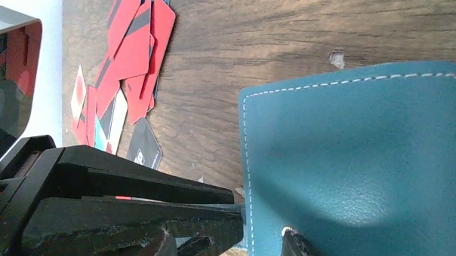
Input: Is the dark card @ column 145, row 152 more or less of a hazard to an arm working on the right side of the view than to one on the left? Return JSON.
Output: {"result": "less"}
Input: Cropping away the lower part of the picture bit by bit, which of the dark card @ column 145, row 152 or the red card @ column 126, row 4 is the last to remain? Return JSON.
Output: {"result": "the red card"}
